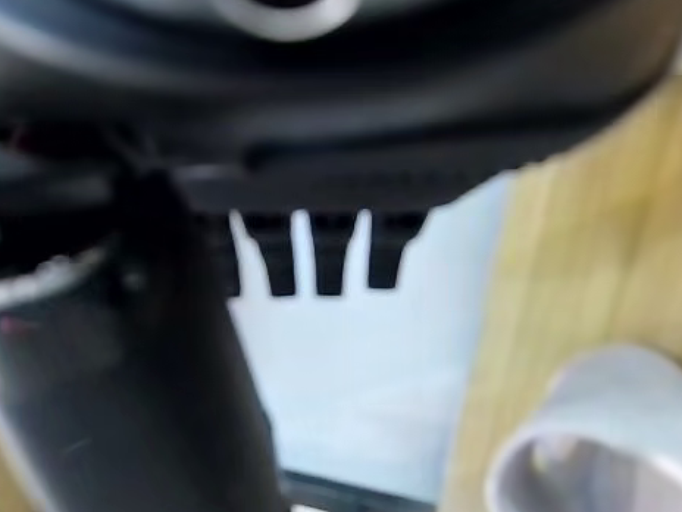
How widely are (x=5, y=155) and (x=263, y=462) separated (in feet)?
0.177

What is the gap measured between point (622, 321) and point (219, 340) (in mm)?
248

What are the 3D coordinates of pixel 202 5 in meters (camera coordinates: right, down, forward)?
(-0.014, -0.024, 0.045)

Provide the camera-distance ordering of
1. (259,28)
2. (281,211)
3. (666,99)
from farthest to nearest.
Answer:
(666,99) > (281,211) > (259,28)

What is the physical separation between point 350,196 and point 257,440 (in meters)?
0.041

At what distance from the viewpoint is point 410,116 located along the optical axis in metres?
0.054

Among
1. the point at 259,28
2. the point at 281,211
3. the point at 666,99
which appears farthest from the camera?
the point at 666,99

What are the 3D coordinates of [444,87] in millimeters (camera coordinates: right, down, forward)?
(11, -18, 52)

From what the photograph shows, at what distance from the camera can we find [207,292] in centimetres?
5.9

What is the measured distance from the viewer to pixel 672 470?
131 mm

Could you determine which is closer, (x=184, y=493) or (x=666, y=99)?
(x=184, y=493)

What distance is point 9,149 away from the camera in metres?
0.048

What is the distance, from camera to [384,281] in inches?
5.88

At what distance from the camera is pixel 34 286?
46 mm

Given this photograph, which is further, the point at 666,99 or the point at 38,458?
the point at 666,99

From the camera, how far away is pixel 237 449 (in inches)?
2.44

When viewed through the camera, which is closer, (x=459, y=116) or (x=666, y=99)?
(x=459, y=116)

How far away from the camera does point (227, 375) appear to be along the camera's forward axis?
6.0 centimetres

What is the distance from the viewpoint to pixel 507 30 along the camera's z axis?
5.0 cm

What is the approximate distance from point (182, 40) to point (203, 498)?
0.190 feet

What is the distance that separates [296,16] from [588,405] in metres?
0.177

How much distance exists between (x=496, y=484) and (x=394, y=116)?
17.1cm

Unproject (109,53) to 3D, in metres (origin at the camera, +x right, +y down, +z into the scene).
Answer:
(-0.023, -0.020, 0.045)
